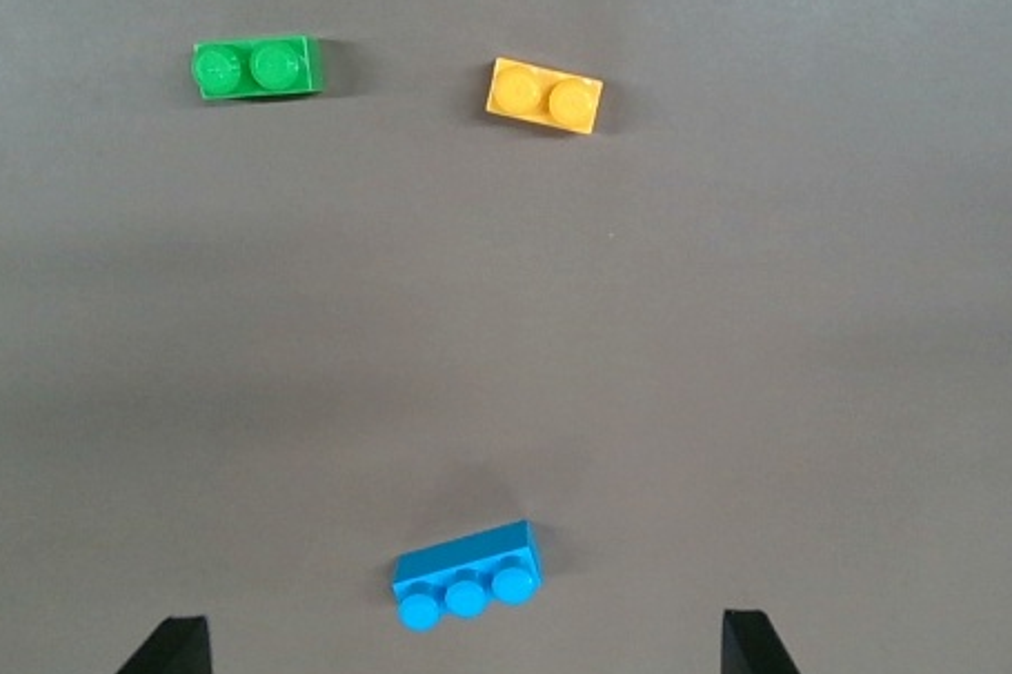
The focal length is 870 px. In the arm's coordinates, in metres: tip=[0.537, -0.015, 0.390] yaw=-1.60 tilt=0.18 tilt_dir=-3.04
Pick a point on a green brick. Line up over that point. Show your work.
Green brick: at (234, 70)
Going straight down, the gripper lands at: (493, 239)
Error right in the image ≈ -0.137 m
Error up in the image ≈ 0.107 m
Image right, in the arm's axes = (cos(yaw), sin(yaw)) = (cos(-1.60), sin(-1.60)) = (-0.029, -1.000)
Image up, in the arm's axes = (-sin(yaw), cos(yaw)) = (1.000, -0.029)
Move = error right * image right + error up * image up = -0.137 * (-0.029, -1.000) + 0.107 * (1.000, -0.029) = (0.111, 0.134) m
New position = tip + move = (0.537, -0.015) + (0.111, 0.134) = (0.648, 0.119) m
Length of the move = sqrt(0.111^2 + 0.134^2) = 0.174 m
Lined up before the move (within 0.02 m)? 0.174 >= 0.02, so no
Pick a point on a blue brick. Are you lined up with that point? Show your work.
Blue brick: at (457, 577)
Going straight down, the gripper lands at: (493, 239)
Error right in the image ≈ -0.031 m
Error up in the image ≈ -0.216 m
Image right, in the arm's axes = (cos(yaw), sin(yaw)) = (cos(-1.60), sin(-1.60)) = (-0.029, -1.000)
Image up, in the arm's axes = (-sin(yaw), cos(yaw)) = (1.000, -0.029)
Move = error right * image right + error up * image up = -0.031 * (-0.029, -1.000) + (-0.216) * (1.000, -0.029) = (-0.215, 0.037) m
New position = tip + move = (0.537, -0.015) + (-0.215, 0.037) = (0.322, 0.022) m
Length of the move = sqrt((-0.215)^2 + 0.037^2) = 0.218 m
Lined up (within 0.02 m)? 0.218 >= 0.02, so no
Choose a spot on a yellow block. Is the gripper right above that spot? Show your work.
Yellow block: at (541, 94)
Going straight down, the gripper lands at: (493, 239)
Error right in the image ≈ 0.030 m
Error up in the image ≈ 0.090 m
Image right, in the arm's axes = (cos(yaw), sin(yaw)) = (cos(-1.60), sin(-1.60)) = (-0.029, -1.000)
Image up, in the arm's axes = (-sin(yaw), cos(yaw)) = (1.000, -0.029)
Move = error right * image right + error up * image up = 0.030 * (-0.029, -1.000) + 0.090 * (1.000, -0.029) = (0.089, -0.033) m
New position = tip + move = (0.537, -0.015) + (0.089, -0.033) = (0.626, -0.048) m
Length of the move = sqrt(0.089^2 + (-0.033)^2) = 0.095 m
Lined up (within 0.02 m)? 0.095 >= 0.02, so no
